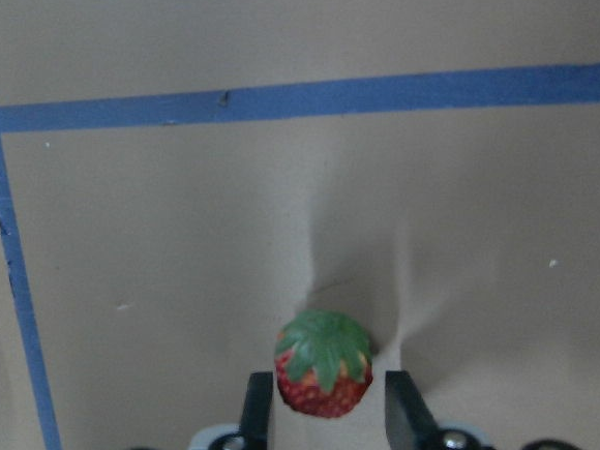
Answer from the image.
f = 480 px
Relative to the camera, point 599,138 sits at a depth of 12.6 cm.
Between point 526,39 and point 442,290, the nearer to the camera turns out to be point 526,39.
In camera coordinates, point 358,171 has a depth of 14.5 cm.
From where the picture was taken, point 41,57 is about 16.7 cm away.
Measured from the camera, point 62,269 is 18.8 cm away.
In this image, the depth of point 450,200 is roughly 14.0 cm.
